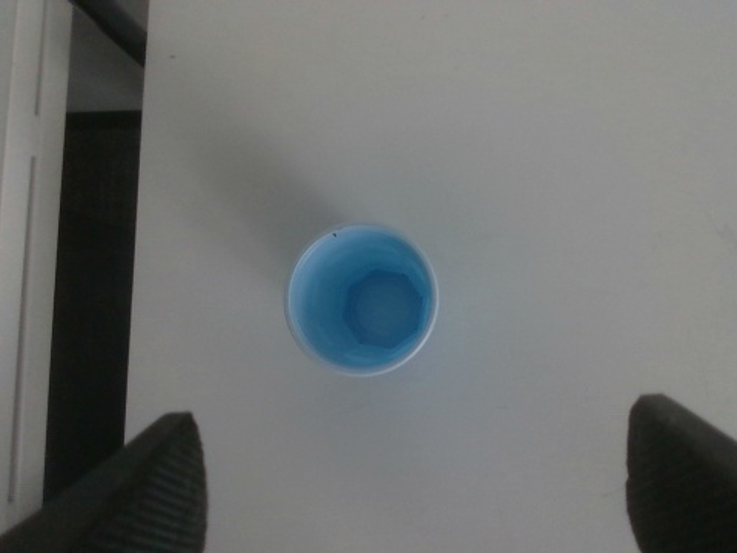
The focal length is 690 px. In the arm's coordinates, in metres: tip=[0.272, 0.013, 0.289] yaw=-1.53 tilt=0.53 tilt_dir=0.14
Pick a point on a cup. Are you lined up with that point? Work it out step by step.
Cup: at (363, 281)
Spot straight below the gripper: (442, 411)
Offset right in the picture ≈ -0.041 m
Offset up in the picture ≈ 0.073 m
Picture right, in the arm's axes = (cos(yaw), sin(yaw)) = (cos(-1.53), sin(-1.53)) = (0.041, -0.999)
Picture up, in the arm's axes = (-sin(yaw), cos(yaw)) = (0.999, 0.041)
Move = offset right * picture right + offset up * picture up = -0.041 * (0.041, -0.999) + 0.073 * (0.999, 0.041) = (0.071, 0.044) m
New position = tip + move = (0.272, 0.013) + (0.071, 0.044) = (0.343, 0.057) m
Distance to move = sqrt(0.071^2 + 0.044^2) = 0.084 m
Lined up (within 0.02 m)? 0.084 >= 0.02, so no
